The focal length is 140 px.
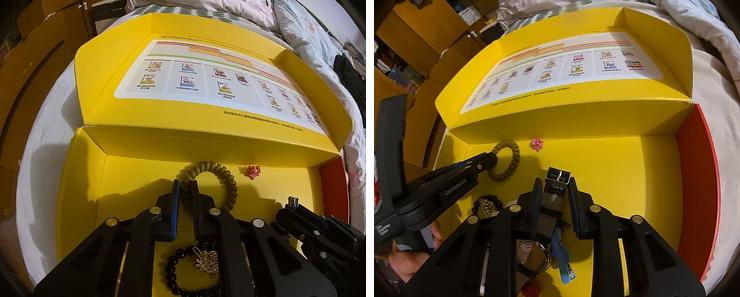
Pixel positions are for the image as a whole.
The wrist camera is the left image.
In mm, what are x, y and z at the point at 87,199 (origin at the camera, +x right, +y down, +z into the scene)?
(-84, 45, 97)

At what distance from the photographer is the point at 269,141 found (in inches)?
4.04

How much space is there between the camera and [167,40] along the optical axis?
190 millimetres

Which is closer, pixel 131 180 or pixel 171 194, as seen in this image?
pixel 171 194

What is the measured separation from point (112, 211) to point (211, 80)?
0.16m

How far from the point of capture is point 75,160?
0.08 meters

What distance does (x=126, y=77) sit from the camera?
119mm

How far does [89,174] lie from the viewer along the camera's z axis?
0.340 feet

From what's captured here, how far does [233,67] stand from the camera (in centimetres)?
15.8

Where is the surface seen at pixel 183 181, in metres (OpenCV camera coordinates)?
(0.000, 0.030, 0.130)

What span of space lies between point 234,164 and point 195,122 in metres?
0.07

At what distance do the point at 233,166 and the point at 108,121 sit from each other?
12.5 cm

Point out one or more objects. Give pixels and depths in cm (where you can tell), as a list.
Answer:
- olive coil bracelet (225, 180)
- gold filigree clip (205, 262): 9.2 cm
- black bead bracelet (173, 269)

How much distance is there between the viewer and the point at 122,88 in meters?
0.11

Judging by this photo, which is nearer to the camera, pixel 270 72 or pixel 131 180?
pixel 131 180

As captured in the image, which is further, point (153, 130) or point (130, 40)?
point (130, 40)

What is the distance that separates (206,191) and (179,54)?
0.17 metres

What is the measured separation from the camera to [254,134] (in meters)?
0.10
